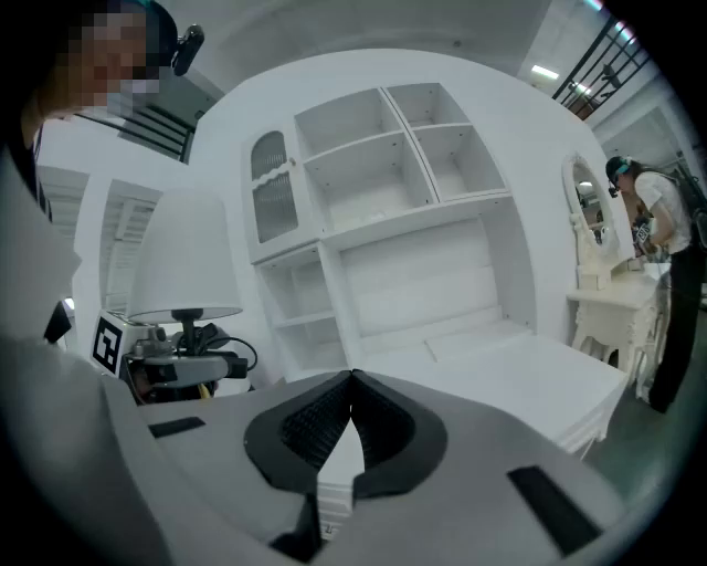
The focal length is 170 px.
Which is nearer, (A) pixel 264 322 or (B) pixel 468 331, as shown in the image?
(B) pixel 468 331

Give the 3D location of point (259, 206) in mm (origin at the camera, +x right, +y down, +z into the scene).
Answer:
(-372, -310, 566)

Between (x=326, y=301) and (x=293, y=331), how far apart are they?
0.682 ft

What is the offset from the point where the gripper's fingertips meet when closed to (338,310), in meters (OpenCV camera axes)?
(-0.044, 0.027, 0.433)

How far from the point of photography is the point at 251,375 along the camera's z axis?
937 mm

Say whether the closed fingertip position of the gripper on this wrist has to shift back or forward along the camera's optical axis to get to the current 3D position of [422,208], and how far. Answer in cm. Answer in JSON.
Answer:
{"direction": "forward", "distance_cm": 35.9}

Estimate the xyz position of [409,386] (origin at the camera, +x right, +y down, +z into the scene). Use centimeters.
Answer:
(3.4, 6.2, 9.0)

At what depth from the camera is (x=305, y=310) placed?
820 mm

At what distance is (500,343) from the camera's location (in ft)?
1.500

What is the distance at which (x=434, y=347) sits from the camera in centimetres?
59.8

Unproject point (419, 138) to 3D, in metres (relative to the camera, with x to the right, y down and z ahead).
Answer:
(0.250, -0.566, 0.497)

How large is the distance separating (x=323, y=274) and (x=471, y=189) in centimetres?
79.8

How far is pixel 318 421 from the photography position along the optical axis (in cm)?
7.2

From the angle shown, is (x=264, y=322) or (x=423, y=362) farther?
(x=264, y=322)

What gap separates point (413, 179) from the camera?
565 mm

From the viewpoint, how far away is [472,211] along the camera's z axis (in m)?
0.540

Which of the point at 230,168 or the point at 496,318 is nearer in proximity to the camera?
the point at 496,318

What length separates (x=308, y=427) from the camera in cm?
6.5

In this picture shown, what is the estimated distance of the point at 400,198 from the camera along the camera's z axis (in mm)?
697

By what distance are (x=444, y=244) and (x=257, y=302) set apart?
1054 mm

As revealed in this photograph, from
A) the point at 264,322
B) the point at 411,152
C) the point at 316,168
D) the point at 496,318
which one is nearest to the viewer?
the point at 411,152

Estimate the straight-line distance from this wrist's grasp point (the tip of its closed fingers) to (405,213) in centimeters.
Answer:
48.5

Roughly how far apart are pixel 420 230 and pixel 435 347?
1.649 ft

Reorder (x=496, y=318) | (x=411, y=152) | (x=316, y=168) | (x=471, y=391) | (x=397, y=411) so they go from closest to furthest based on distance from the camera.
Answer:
1. (x=397, y=411)
2. (x=471, y=391)
3. (x=411, y=152)
4. (x=316, y=168)
5. (x=496, y=318)

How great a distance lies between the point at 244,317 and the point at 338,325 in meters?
0.771

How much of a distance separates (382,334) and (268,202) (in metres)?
0.730

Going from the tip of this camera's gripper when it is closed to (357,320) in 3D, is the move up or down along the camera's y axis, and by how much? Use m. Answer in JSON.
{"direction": "down", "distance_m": 0.110}
